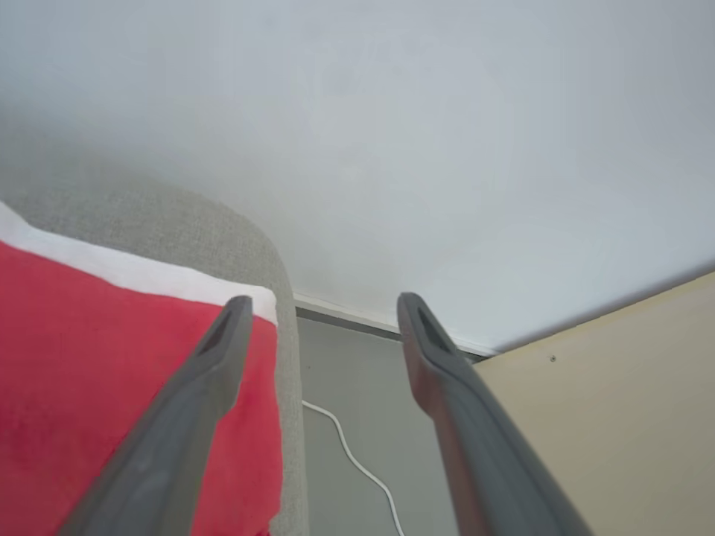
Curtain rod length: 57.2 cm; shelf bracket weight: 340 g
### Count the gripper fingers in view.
Two fingers

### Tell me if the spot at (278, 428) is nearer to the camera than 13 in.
yep

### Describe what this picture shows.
A gripper's two dark fingers reach over a red cloth with a white edge on a grey fabric surface, beside a pale wall, a grey floor with a white cable, and a cream panel.

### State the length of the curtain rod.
57.2 cm

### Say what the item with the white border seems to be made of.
It seems to be made of soft fabric.

